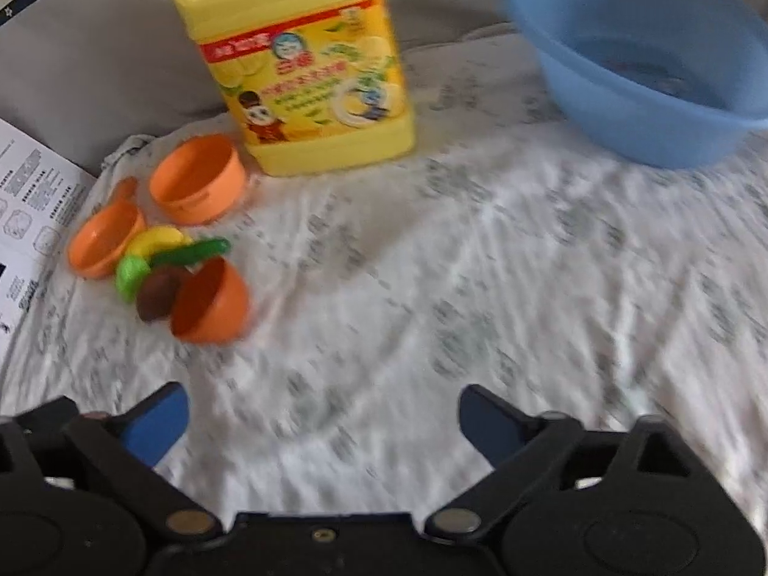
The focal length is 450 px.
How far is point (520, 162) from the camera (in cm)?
32.5
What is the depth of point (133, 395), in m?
0.319
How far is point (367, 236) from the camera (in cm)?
33.4
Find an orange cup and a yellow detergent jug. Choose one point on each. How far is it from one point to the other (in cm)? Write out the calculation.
Orange cup: at (211, 307), depth ~ 28.4 cm
Yellow detergent jug: at (292, 35), depth ~ 28.6 cm
Difference in the image plane ~ 19.6 cm
Depth difference = 28.6 - 28.4 = 0.2 cm
Distance = sqrt(difference in the image plane**2 + depth difference**2) = sqrt(19.6**2 + 0.2**2) = 19.6 cm
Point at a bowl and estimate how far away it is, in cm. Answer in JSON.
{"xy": [662, 65], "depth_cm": 32.8}
